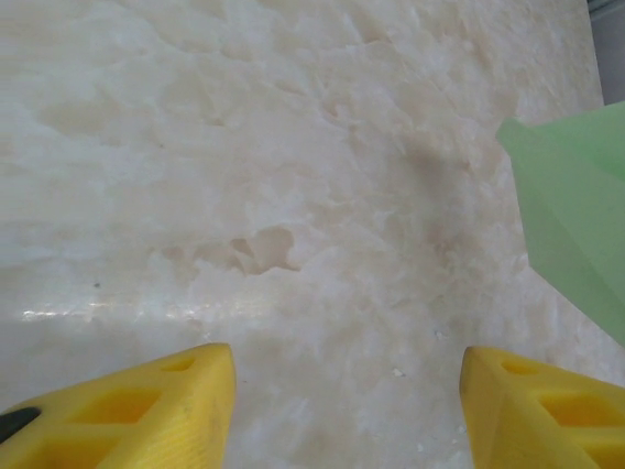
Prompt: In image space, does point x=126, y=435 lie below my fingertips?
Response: Yes.

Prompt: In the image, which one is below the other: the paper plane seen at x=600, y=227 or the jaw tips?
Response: The jaw tips.

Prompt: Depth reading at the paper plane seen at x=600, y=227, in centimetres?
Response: Roughly 25.5cm.

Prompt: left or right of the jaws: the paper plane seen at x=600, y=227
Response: Right.

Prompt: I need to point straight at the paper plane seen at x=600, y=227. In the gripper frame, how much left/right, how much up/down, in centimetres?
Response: Right by 14.9cm; down by 5.0cm.

